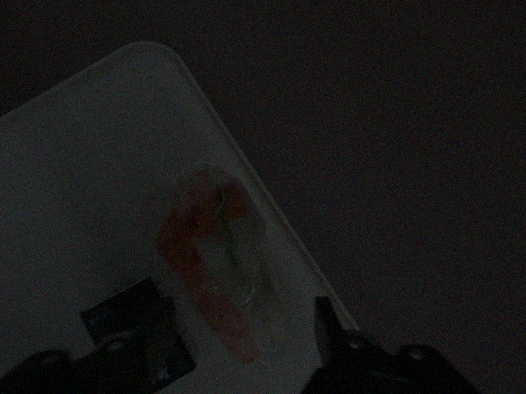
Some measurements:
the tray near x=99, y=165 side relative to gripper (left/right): Left.
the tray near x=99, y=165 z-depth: 25.1 centimetres.
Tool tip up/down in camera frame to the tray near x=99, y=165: Up.
